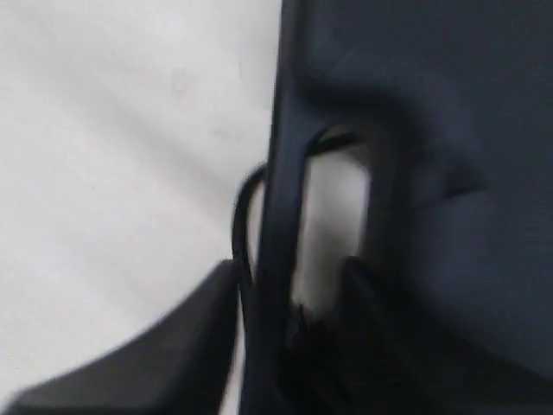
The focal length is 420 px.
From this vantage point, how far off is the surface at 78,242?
0.238 m
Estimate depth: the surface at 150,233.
0.230 m
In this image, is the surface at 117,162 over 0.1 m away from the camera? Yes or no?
yes
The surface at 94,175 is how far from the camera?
0.236 m
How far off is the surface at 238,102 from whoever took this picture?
0.220 m
